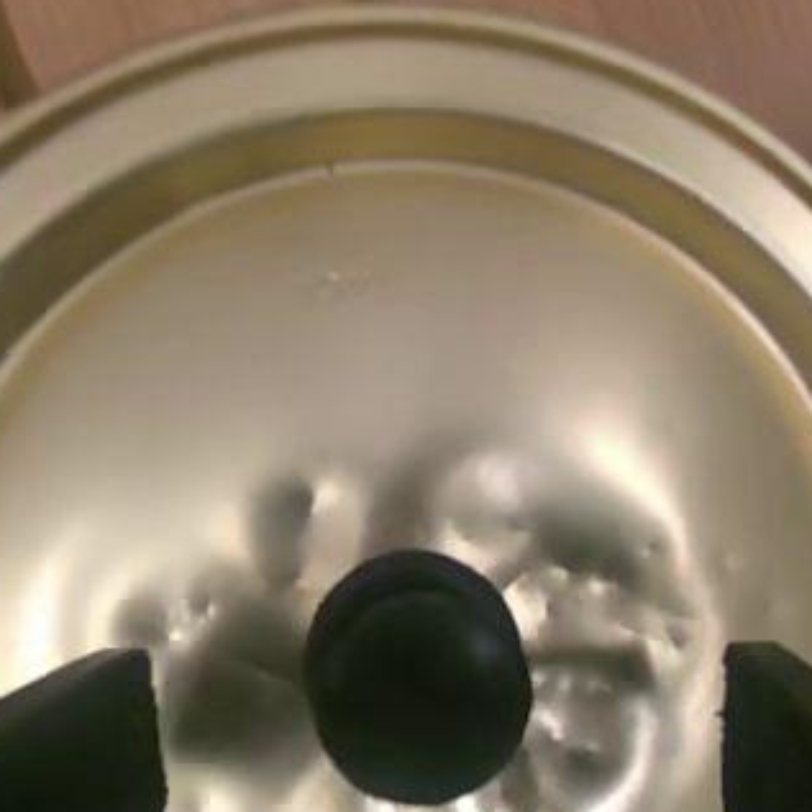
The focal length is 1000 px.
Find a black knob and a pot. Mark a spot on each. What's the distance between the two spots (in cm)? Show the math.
Black knob: pixel (416, 662), depth ≈ 11.4 cm
Pot: pixel (277, 303), depth ≈ 13.5 cm
Difference in the image plane ≈ 4.9 cm
Depth difference = 13.5 − 11.4 = 2.1 cm
Total distance = √(difference in the image plane² + depth difference²) = √(4.9² + 2.1²) = 5.3 cm
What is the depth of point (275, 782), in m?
0.132
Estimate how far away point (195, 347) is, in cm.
13.3
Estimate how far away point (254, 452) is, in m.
0.133
